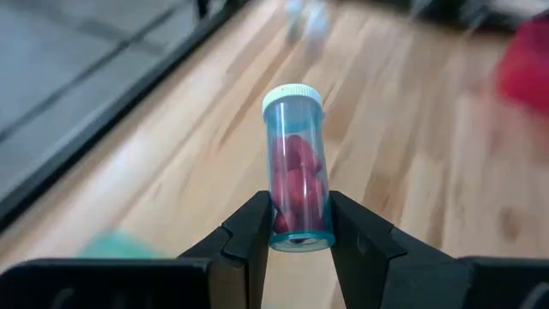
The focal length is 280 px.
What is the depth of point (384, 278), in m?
0.06
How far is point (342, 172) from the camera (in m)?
0.34
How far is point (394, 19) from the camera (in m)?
0.55
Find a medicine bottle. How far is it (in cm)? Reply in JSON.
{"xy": [297, 167], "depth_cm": 9.9}
